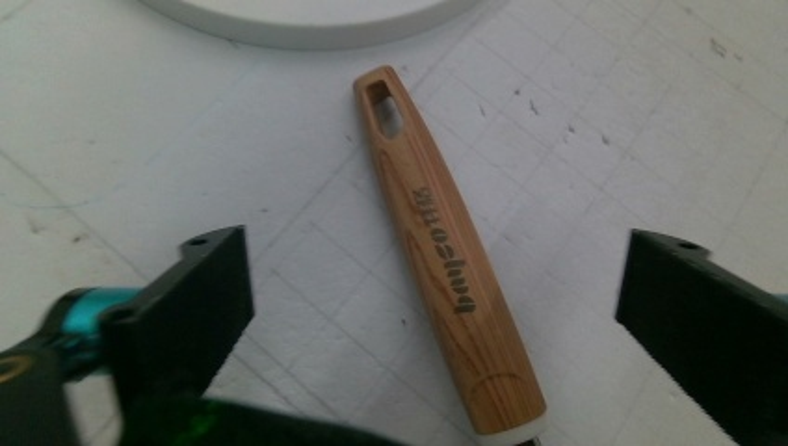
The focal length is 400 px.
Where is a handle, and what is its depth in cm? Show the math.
Pixel: (437, 251)
Opposite edges: (411, 272), (482, 243)
Size in pixels = √((482 − 411)² + (272 − 243)²) = 77 px
True size ≈ 2.2 cm
Distance = focal length × true size ÷ size in pixels = 400 × 2.2 ÷ 77 = 11.4 cm
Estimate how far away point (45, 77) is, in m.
0.137
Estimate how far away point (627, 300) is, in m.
0.095
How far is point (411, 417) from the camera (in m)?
0.122
